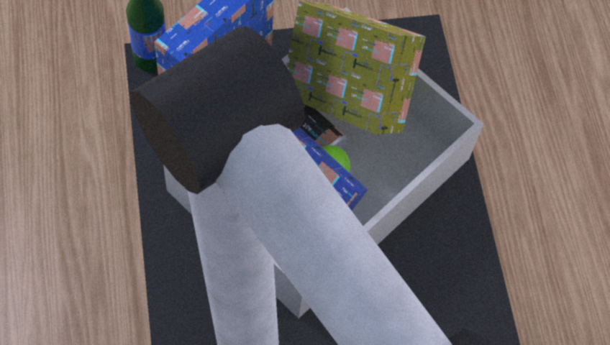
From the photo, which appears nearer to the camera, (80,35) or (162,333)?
(162,333)

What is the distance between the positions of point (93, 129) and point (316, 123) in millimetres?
1176

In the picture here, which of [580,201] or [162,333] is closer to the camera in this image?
[162,333]

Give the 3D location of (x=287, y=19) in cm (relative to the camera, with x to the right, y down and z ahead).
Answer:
(-4.8, -41.9, 293.3)

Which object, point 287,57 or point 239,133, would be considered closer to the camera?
point 239,133

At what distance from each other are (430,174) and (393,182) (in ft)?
0.409

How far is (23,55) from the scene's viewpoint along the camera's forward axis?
2.833 meters

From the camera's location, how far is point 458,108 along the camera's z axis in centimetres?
168.8

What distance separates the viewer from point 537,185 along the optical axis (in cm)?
274.8

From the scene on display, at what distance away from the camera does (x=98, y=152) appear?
2720mm

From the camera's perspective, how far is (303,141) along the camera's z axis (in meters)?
1.613

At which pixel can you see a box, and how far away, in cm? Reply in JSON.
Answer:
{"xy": [354, 66], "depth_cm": 161.7}

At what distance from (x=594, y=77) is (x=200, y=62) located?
218.9 centimetres

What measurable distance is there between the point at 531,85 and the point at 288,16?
0.682 meters

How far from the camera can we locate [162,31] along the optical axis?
5.724 feet

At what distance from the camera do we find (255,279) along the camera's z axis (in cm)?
115.4

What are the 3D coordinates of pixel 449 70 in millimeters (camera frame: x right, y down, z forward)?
(251, -176, 1861)

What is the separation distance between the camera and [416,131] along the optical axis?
1.800 m
